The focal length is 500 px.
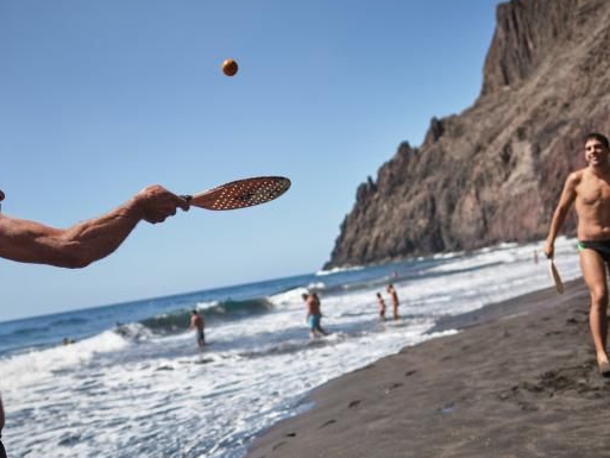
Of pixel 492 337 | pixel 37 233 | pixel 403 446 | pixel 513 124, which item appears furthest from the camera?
pixel 513 124

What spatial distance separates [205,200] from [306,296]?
14784 mm

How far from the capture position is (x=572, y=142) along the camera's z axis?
54265mm

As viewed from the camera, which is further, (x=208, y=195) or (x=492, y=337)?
(x=492, y=337)

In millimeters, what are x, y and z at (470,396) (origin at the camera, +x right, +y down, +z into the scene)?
(1563, 1603, 4856)

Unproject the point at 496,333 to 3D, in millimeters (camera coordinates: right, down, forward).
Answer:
(3103, 1720, 8395)

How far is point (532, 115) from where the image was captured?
68.9 meters

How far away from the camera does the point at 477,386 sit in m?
5.20

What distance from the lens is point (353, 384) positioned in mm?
7107

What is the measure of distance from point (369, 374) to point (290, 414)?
5.83 feet

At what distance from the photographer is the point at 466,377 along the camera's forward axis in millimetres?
5731

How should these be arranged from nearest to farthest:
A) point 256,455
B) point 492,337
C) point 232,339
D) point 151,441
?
point 256,455 < point 151,441 < point 492,337 < point 232,339

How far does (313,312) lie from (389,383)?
30.1ft

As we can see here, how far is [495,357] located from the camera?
6467mm

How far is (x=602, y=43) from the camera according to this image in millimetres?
56738

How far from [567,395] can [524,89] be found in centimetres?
8538

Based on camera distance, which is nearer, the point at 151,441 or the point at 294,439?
the point at 294,439

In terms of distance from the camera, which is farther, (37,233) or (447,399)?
(447,399)

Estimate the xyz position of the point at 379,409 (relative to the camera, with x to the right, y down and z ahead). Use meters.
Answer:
(0.77, 1.89, 5.24)

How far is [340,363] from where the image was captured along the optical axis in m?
9.91

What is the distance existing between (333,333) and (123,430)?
9.76 m

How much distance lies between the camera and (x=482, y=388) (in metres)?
5.05

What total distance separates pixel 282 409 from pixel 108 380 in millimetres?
7782
